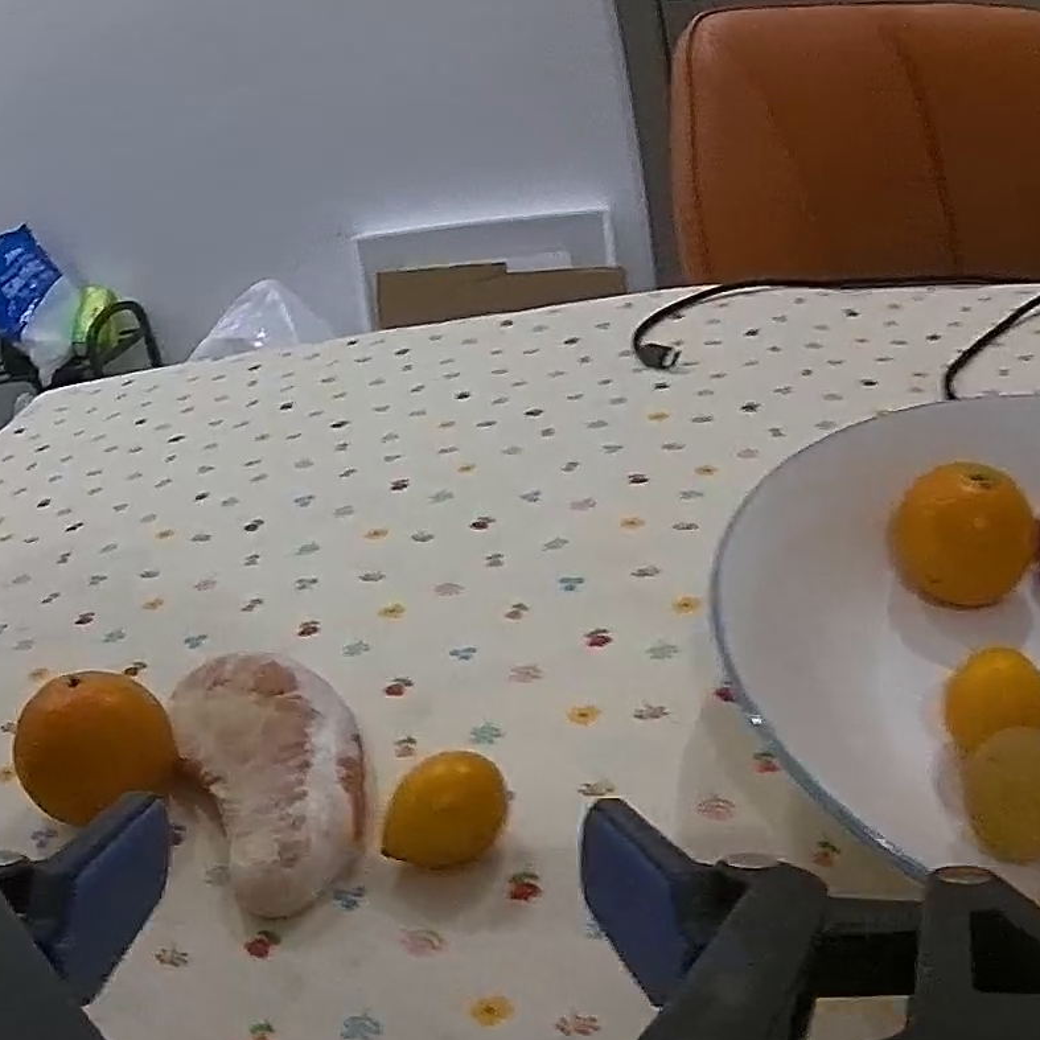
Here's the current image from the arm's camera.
Question: If the image is revealed gradually from the bottom up, which of the yellow-green fruit near column 1022, row 792 or the orange near column 964, row 523 appears last? Answer in JSON.
Answer: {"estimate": "the orange"}

Question: Moving a pointer rightward across the image, is the small yellow fruit near column 443, row 810 reached after the orange near column 964, row 523? Answer in JSON.
Answer: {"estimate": "no"}

